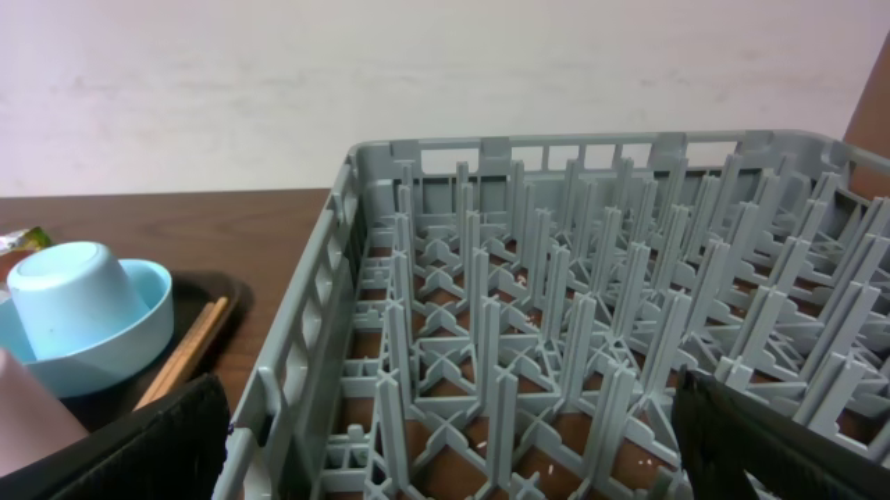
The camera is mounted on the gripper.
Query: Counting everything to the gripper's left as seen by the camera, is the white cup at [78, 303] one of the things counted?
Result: Yes.
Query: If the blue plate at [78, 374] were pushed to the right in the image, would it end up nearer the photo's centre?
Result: Yes.
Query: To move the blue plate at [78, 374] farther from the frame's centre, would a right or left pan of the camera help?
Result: Right.
